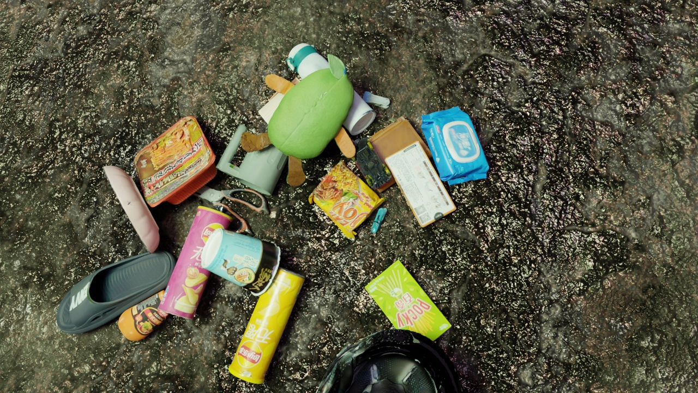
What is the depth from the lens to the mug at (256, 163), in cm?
101.1
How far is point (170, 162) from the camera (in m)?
0.993
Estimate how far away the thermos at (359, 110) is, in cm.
103.9
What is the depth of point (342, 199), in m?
0.974
